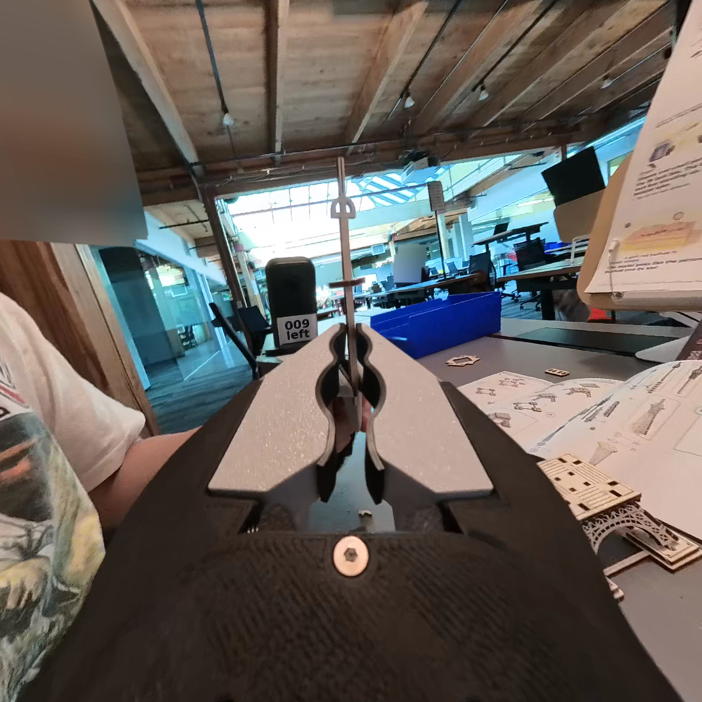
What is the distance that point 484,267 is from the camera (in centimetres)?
408.1

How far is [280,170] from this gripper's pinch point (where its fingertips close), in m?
5.606

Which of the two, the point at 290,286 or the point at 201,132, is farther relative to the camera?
the point at 201,132

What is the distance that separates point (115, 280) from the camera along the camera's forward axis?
15.463ft

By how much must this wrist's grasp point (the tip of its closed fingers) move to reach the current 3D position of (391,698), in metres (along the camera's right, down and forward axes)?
(0.005, 0.058, -0.116)

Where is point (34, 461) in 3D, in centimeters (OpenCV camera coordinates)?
(-22.4, 7.8, 20.9)

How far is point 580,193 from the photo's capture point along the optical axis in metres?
1.672

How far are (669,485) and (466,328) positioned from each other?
0.544 metres

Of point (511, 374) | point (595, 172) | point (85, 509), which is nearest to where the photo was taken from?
point (85, 509)

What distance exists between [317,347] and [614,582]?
21.4 cm

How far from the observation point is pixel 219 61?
301.5cm

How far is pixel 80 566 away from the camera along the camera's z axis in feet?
0.667

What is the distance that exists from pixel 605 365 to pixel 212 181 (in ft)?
18.059

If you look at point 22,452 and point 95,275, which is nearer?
point 22,452

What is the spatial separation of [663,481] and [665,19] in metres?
6.708

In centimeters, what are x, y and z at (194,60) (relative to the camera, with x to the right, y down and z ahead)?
(-155.6, -288.9, 292.6)

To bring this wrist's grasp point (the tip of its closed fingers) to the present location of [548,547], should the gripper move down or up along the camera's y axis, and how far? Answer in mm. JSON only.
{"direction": "down", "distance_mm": 51}

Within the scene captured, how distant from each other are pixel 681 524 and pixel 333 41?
4460 mm

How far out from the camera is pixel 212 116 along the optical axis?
3731 mm

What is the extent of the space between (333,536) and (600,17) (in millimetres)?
5878

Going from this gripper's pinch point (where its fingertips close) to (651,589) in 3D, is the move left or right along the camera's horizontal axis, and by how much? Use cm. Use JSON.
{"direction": "right", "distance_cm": 16.1}

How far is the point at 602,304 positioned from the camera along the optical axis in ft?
1.371

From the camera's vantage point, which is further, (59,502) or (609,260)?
(609,260)

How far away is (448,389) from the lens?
0.092 metres

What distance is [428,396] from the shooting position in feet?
0.290

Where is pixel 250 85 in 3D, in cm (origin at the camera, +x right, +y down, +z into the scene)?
(-115.4, -305.9, 338.7)

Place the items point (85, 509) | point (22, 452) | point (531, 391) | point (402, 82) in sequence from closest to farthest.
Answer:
point (22, 452) → point (85, 509) → point (531, 391) → point (402, 82)
